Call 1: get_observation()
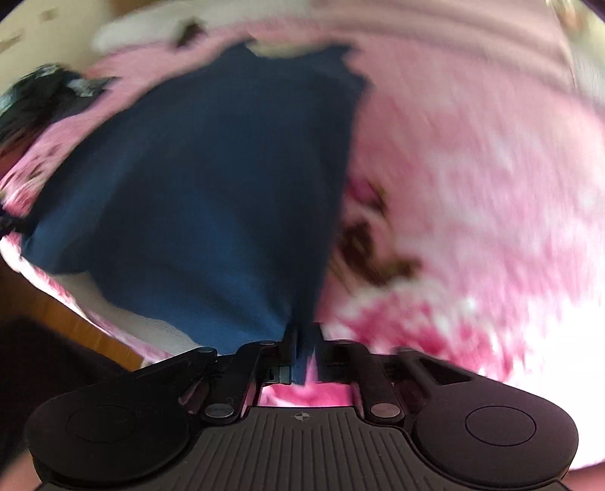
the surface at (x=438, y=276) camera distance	274 mm
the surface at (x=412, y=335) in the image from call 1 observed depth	248 mm
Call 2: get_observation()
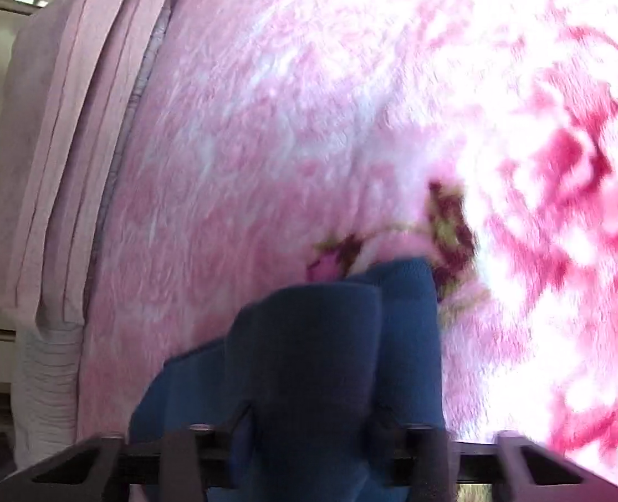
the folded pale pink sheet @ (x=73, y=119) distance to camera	599 mm
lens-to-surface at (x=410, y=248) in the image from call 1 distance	293 mm
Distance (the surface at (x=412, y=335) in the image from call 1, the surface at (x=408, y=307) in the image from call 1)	29 mm
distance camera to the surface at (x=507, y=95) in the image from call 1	450 mm
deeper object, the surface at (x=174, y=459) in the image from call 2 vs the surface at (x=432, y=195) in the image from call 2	The surface at (x=432, y=195) in the image from call 2
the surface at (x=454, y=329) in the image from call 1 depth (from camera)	245 mm
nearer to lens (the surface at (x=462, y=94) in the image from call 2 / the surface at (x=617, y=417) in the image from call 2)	The surface at (x=617, y=417) in the image from call 2
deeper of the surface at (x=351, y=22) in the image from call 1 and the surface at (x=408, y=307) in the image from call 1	The surface at (x=351, y=22) in the image from call 1
